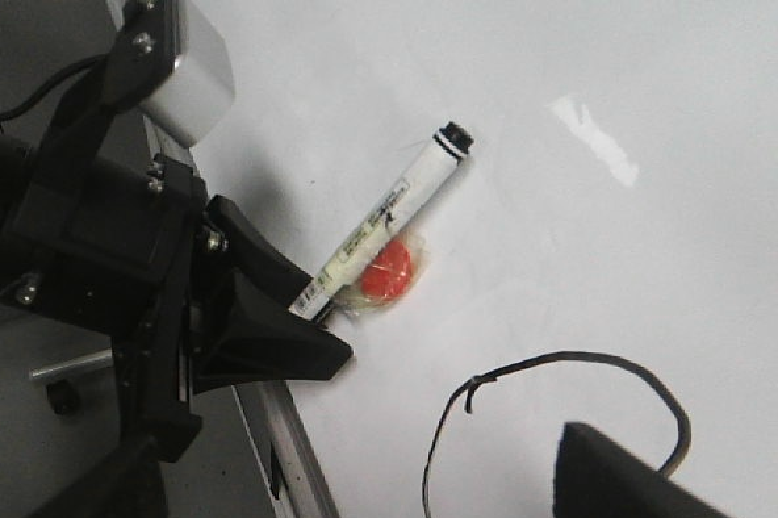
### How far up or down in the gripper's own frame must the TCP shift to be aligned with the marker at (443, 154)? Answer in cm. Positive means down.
-3.6

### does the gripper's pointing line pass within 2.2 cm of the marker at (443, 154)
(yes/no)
no

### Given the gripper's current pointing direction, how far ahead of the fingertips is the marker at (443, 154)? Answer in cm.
15.8

